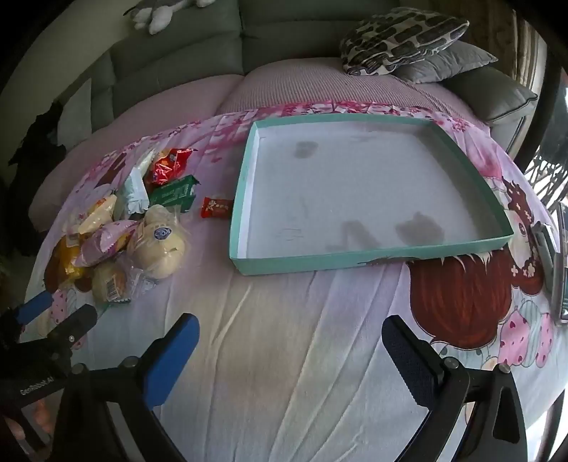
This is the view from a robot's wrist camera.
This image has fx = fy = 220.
1. What depth does the camera see the cartoon-print sheet at (285, 321) at?
164 mm
2. If you measured from the camera, would the red-orange packet at (169, 167) or the shallow teal tray at (374, 254) be closer?
the shallow teal tray
3. I want to know how far the green packet at (176, 193) is from the camera.
242 mm
4. I want the one farther from the camera, point (178, 219) or point (464, 316).
point (178, 219)
5. As seen in the photo, which lies farther from the camera: point (165, 234) or point (134, 202)?
point (134, 202)
